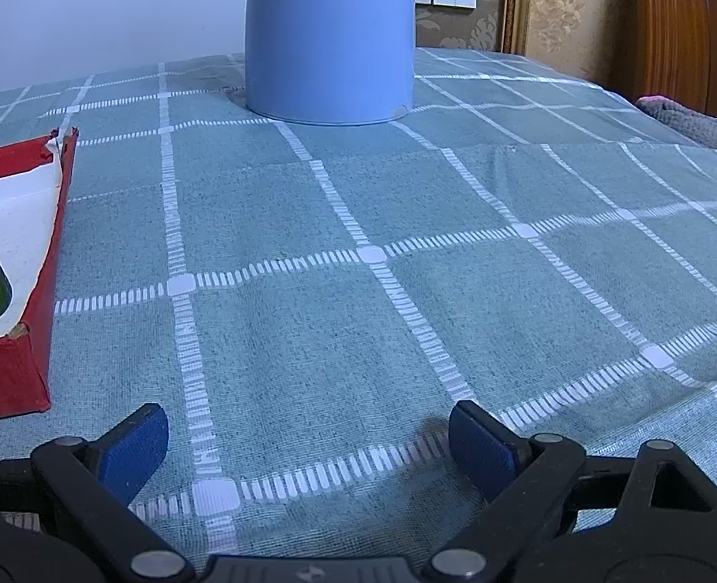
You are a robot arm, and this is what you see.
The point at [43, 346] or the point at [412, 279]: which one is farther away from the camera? My answer is the point at [412, 279].
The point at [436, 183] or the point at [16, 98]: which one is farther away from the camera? My answer is the point at [16, 98].
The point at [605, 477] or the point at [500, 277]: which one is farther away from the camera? My answer is the point at [500, 277].
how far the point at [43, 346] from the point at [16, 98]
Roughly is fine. Best guess: 50cm.
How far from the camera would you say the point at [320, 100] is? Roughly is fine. 38cm, roughly.
